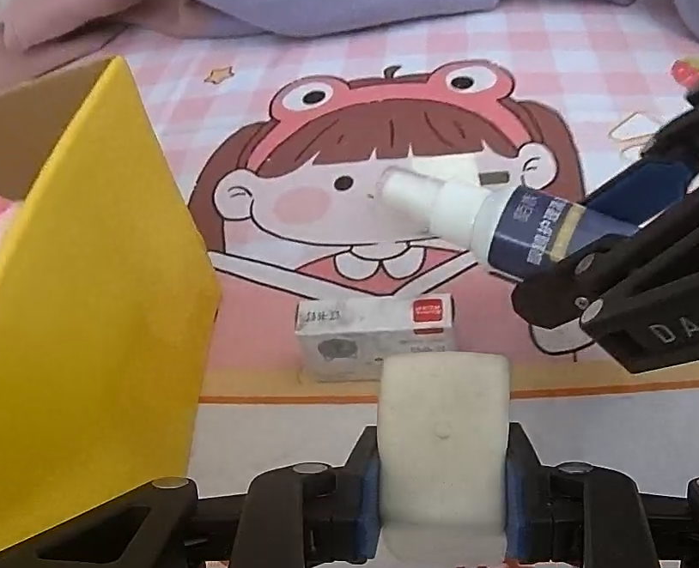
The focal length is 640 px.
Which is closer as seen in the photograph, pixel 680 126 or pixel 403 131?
pixel 680 126

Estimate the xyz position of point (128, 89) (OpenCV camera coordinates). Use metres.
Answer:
(-0.074, -0.063, 0.196)

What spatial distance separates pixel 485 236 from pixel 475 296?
2.14 inches

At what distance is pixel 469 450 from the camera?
0.124 metres

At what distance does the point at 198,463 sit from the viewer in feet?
0.743

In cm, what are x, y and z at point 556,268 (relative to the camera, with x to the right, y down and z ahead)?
(6.1, -0.5, 18.1)

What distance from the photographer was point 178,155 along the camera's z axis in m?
0.353

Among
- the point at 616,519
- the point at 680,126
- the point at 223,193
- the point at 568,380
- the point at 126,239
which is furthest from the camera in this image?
the point at 223,193

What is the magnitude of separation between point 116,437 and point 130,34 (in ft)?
1.330

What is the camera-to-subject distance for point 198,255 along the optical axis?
0.833 feet

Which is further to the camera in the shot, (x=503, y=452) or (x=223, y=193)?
(x=223, y=193)

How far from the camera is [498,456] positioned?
0.400ft

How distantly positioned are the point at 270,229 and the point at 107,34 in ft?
0.985

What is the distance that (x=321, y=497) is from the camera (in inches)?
3.99

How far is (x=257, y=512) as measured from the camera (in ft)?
0.288

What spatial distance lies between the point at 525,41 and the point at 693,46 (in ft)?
0.369

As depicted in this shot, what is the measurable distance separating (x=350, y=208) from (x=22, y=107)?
155 millimetres

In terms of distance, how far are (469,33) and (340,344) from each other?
261 millimetres

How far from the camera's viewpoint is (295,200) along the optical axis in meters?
0.309

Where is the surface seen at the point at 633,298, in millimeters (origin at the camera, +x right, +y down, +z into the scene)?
(59, 3, 124)

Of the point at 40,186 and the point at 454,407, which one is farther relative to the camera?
the point at 40,186

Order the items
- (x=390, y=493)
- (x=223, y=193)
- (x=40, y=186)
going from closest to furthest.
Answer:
(x=390, y=493) < (x=40, y=186) < (x=223, y=193)

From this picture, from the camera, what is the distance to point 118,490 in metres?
0.174
